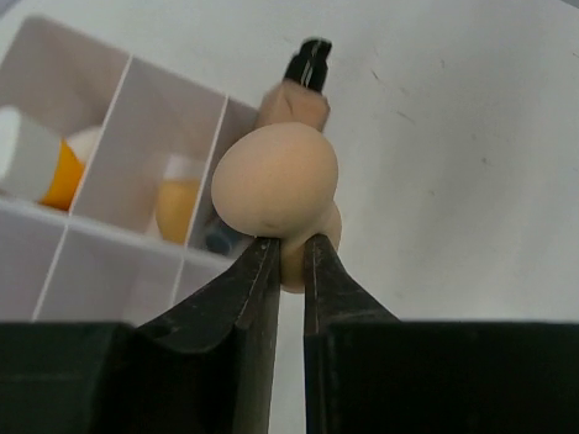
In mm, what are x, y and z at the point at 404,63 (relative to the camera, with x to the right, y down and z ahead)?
(96, -128, 394)

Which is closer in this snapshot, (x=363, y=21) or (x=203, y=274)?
(x=203, y=274)

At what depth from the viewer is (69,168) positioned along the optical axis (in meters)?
0.231

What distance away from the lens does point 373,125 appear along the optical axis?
0.375 meters

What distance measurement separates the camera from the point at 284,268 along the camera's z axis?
13.8cm

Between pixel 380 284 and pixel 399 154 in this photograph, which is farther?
pixel 399 154

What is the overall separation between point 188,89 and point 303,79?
66 mm

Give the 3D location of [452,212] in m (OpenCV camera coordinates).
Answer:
(0.121, -0.003, 0.354)

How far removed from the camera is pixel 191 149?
33.7 centimetres

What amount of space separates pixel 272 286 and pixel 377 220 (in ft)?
0.826

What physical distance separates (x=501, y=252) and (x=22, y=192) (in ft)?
0.990

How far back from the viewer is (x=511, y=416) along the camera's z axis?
1.19 inches

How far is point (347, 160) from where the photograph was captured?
1.198 ft

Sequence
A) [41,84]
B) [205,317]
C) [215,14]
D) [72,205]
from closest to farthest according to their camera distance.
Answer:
[205,317] < [72,205] < [41,84] < [215,14]

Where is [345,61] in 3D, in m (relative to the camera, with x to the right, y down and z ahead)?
(0.046, -0.129, 0.394)

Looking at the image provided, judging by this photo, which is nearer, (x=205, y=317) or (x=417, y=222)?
(x=205, y=317)

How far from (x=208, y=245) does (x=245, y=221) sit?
0.132 metres

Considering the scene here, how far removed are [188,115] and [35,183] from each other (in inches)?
4.20

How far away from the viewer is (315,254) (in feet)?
0.402

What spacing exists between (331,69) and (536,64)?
0.178 meters

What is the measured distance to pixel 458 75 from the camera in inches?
15.43

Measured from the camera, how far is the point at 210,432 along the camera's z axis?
0.199ft

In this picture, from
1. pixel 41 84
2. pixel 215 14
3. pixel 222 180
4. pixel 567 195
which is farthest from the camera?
pixel 215 14
